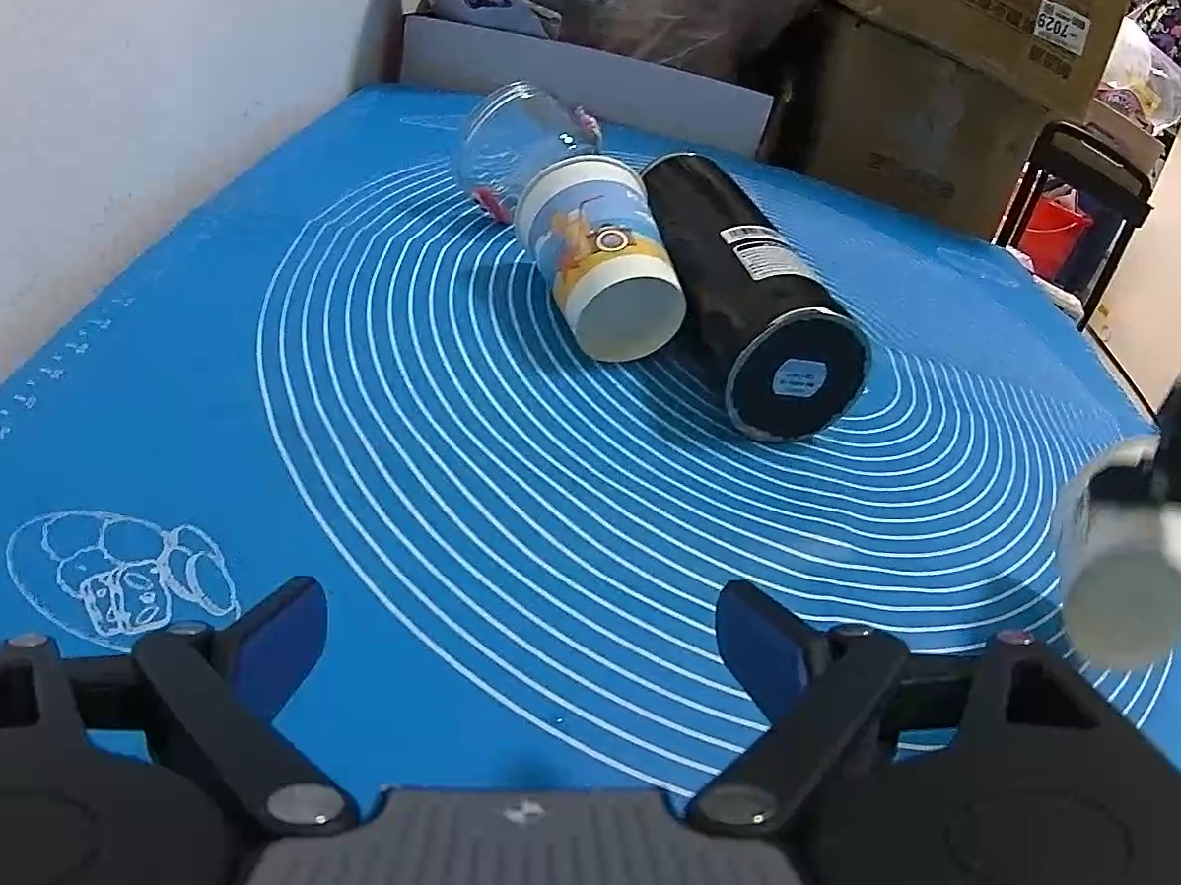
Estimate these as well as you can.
1. To get the black tumbler out of the picture by the longest sideways route, do I slide it left or right?
left
2. To avoid crossing, the arm entering from the image's left edge should take which object, the white paper cup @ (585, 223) or the black tumbler?
the white paper cup
